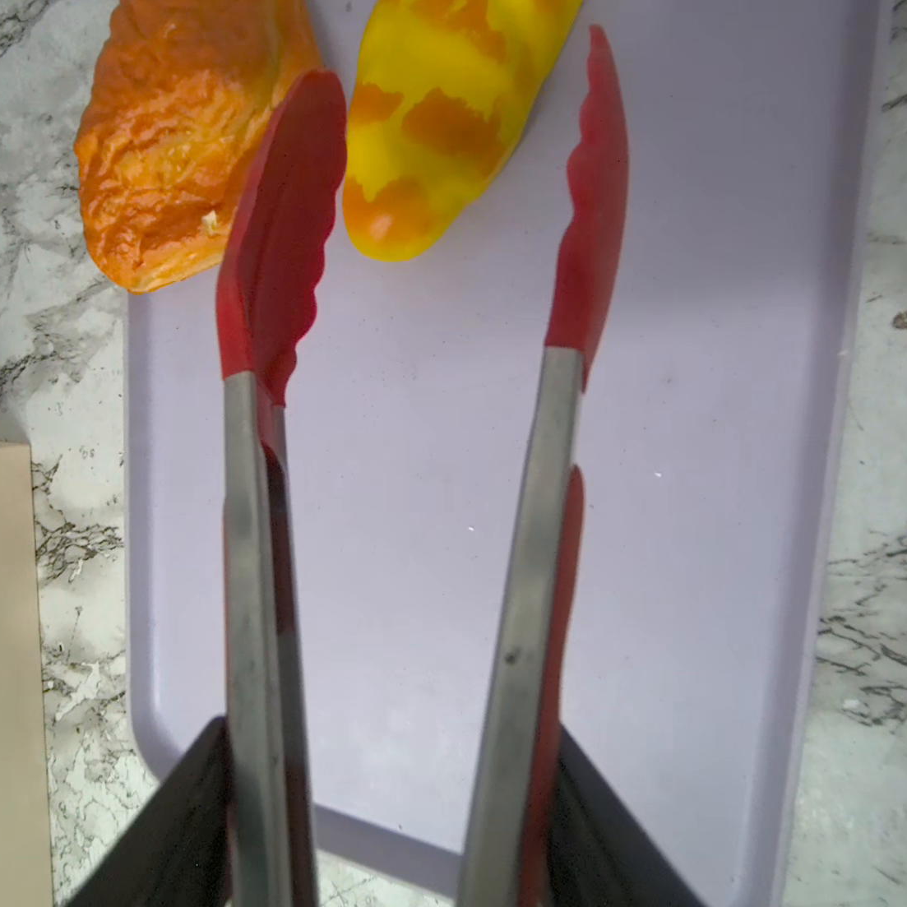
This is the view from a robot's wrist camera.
The remaining forward travel before the fingers are even with the lilac tray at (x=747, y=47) is 14.2 centimetres.
Going by the hand-eye camera, the hand must shift toward the orange-brown loaf up.
To face the lilac tray head-on, the hand should translate 11.0 centimetres to the right and 11.3 centimetres up.
Looking down the gripper's axis, the fingertips are behind the orange-brown loaf by 15.6 centimetres.
Aligning the TCP with the orange-brown loaf requires a shift to the left.
